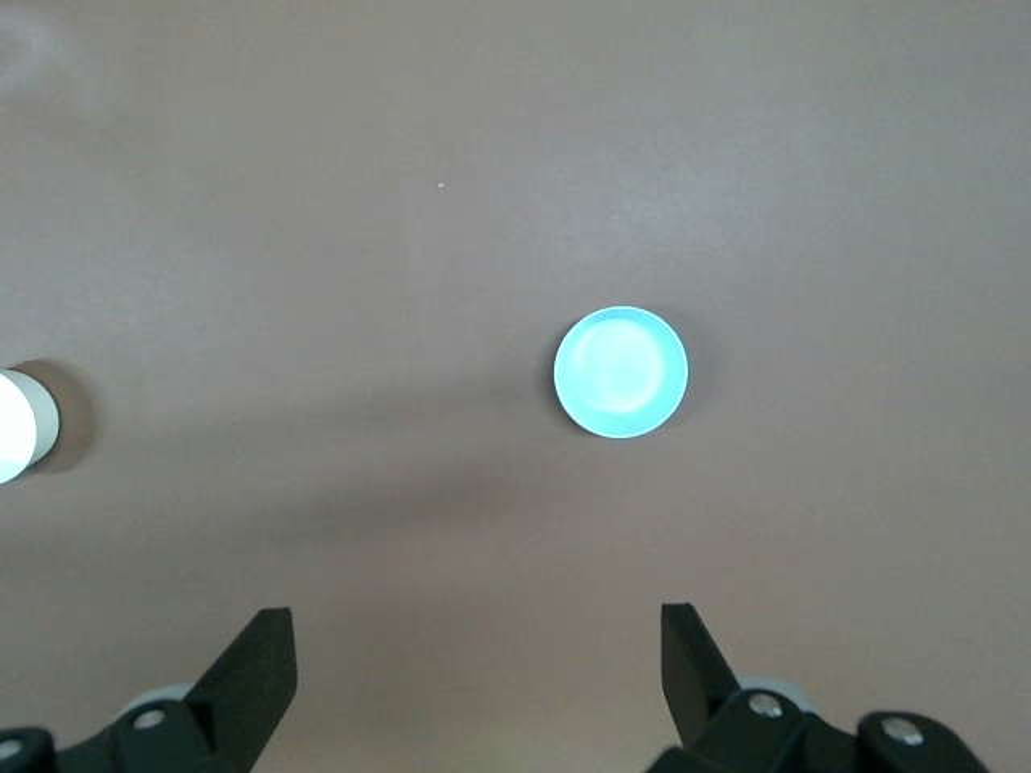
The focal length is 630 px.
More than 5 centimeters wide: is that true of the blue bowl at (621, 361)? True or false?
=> True
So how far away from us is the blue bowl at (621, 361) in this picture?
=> 591 millimeters
